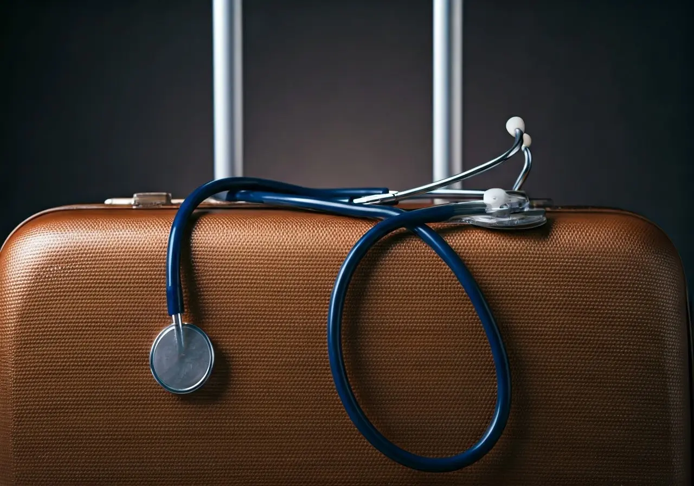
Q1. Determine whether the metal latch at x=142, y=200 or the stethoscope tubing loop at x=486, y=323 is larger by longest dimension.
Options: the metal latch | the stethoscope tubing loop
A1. the stethoscope tubing loop

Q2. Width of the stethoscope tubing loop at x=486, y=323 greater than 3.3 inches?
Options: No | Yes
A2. Yes

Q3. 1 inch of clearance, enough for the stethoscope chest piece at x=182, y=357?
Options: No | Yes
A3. No

